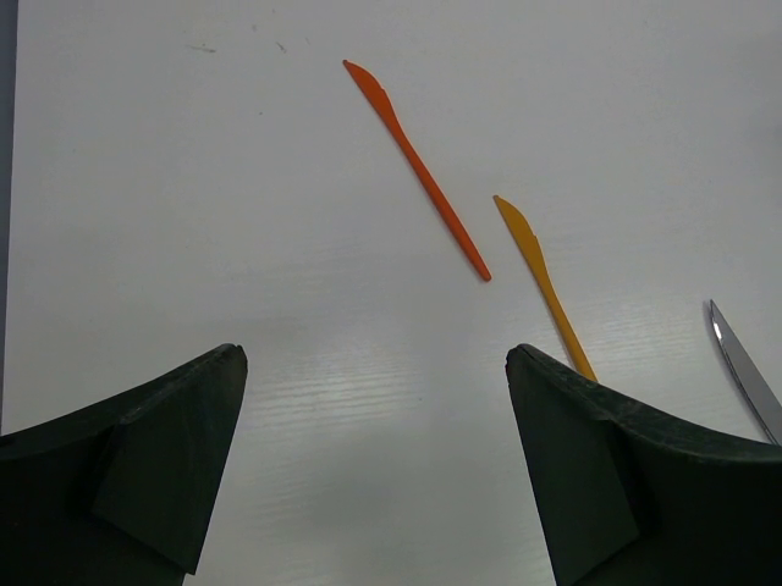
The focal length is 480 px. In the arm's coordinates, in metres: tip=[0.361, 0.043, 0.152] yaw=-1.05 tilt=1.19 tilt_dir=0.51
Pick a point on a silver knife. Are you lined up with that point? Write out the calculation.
Silver knife: at (759, 396)
Where the gripper would land if it went straight down: (378, 398)
Offset right in the picture: about 0.235 m
Offset up in the picture: about 0.001 m
Picture right, in the arm's axes = (cos(yaw), sin(yaw)) = (cos(-1.05), sin(-1.05)) = (0.498, -0.867)
Picture up, in the arm's axes = (-sin(yaw), cos(yaw)) = (0.867, 0.498)
Move = offset right * picture right + offset up * picture up = 0.235 * (0.498, -0.867) + 0.001 * (0.867, 0.498) = (0.118, -0.203) m
New position = tip + move = (0.361, 0.043) + (0.118, -0.203) = (0.479, -0.160) m
Distance to move = sqrt(0.118^2 + (-0.203)^2) = 0.235 m
Lined up (within 0.02 m)? 0.235 >= 0.02, so no
